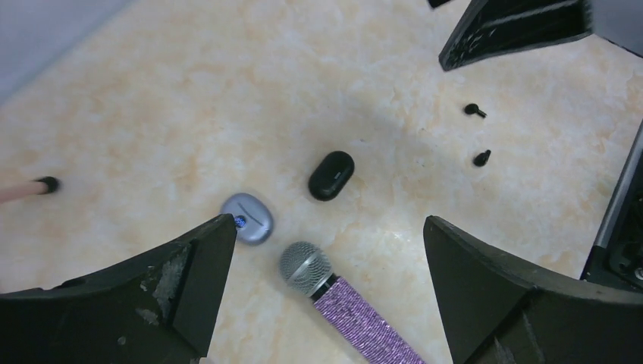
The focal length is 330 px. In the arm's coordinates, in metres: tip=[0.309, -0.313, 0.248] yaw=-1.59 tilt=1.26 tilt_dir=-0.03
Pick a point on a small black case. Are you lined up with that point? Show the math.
Small black case: pixel (331, 174)
Spot straight below the gripper: (321, 273)
Error right in the image ≈ 0.011 m
Error up in the image ≈ 0.113 m
Image right, in the arm's axes = (cos(yaw), sin(yaw)) = (cos(-1.59), sin(-1.59)) = (-0.019, -1.000)
Image up, in the arm's axes = (-sin(yaw), cos(yaw)) = (1.000, -0.019)
Move = error right · image right + error up · image up = 0.011 · (-0.019, -1.000) + 0.113 · (1.000, -0.019) = (0.113, -0.013) m
Goal = tip + move = (0.309, -0.313) + (0.113, -0.013) = (0.422, -0.326) m
Distance to move = √(0.113² + (-0.013)²) = 0.114 m
Lined up (within 0.02 m)? 0.114 ≥ 0.02, so no
